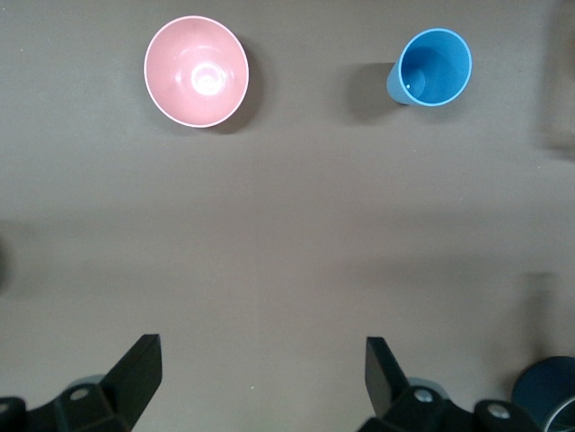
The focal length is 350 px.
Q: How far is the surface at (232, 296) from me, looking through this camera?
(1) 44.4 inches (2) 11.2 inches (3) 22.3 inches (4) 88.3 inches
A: 3
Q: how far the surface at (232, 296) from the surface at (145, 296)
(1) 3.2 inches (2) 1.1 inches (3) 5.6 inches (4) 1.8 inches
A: 3
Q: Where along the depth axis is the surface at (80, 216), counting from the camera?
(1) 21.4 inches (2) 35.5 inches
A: 1
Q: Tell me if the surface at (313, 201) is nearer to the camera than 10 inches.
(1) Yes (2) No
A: 2
